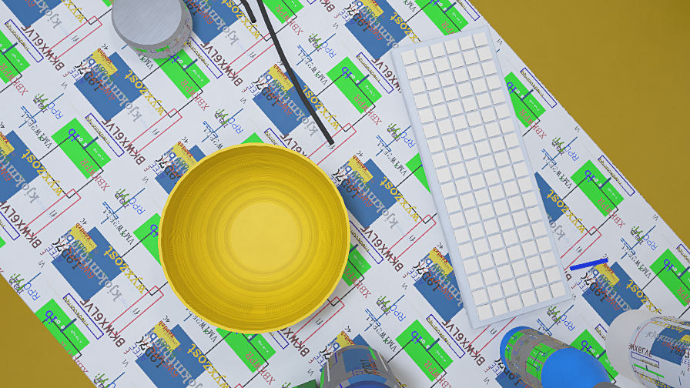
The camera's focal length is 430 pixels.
Q: Distance, the keyboard at 480,177 to the bowl at 254,238?
[A] 28.3 centimeters
[B] 16.5 centimeters
[C] 83.6 centimeters
[D] 48.7 centimeters
A: [A] 28.3 centimeters
Q: Distance, the can at 152,25 to point 137,0?
[A] 6.4 centimeters
[B] 3.5 centimeters
[C] 21.2 centimeters
[D] 11.6 centimeters
A: [B] 3.5 centimeters
Q: How far into the scene is the bowl at 254,238, counting from the camera?
[A] 200.8 centimeters
[B] 101.8 centimeters
[C] 51.7 centimeters
A: [C] 51.7 centimeters
Q: Distance of the can at 152,25 from the lens?
[A] 25.4 centimeters
[B] 49.8 centimeters
[C] 97.9 centimeters
[D] 12.9 centimeters
A: [B] 49.8 centimeters
Q: What's the spatial distance between point 514,161 and point 132,45?
[A] 47.4 centimeters
[B] 26.7 centimeters
[C] 84.0 centimeters
A: [A] 47.4 centimeters
Q: Give me the depth of the keyboard at 480,177.
[A] 28.1 centimeters
[B] 52.8 centimeters
A: [B] 52.8 centimeters
